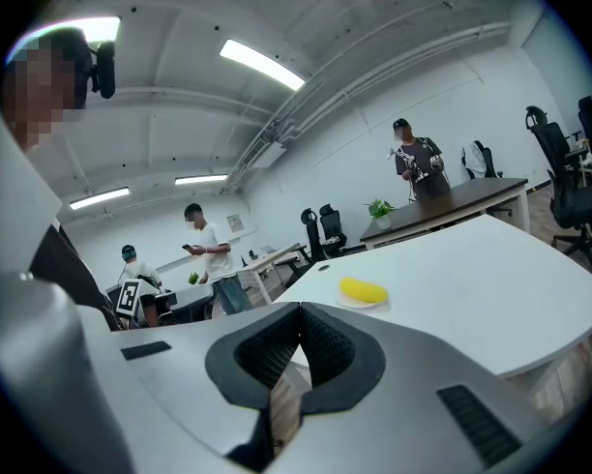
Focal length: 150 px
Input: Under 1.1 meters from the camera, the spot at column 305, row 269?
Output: no
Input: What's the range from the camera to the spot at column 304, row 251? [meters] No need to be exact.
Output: approx. 2.1 meters
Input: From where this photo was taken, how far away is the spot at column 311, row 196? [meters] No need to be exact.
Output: approx. 3.4 meters
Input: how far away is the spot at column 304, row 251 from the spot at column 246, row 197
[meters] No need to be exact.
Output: approx. 4.0 meters
